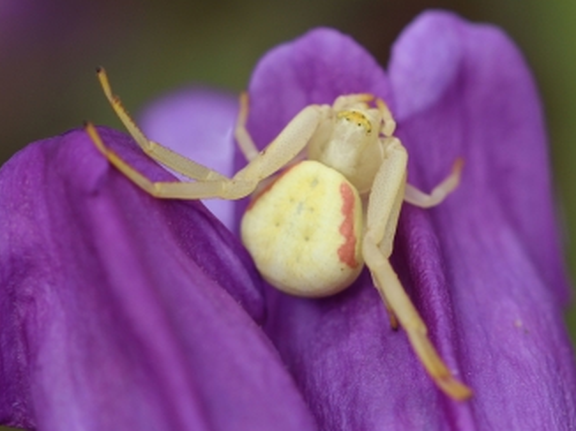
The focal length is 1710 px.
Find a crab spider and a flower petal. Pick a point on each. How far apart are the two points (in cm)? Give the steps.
Crab spider: pixel (313, 204), depth ≈ 6.7 cm
Flower petal: pixel (486, 225), depth ≈ 7.7 cm
Offset across the image ≈ 0.8 cm
Depth offset = 7.7 − 6.7 = 1.0 cm
Total distance = √(offset across the image² + depth offset²) = √(0.8² + 1.0²) = 1.3 cm
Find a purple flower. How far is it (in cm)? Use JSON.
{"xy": [260, 347], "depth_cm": 6.2}
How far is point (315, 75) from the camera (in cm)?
7.8
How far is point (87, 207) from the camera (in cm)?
6.3
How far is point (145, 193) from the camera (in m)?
0.065
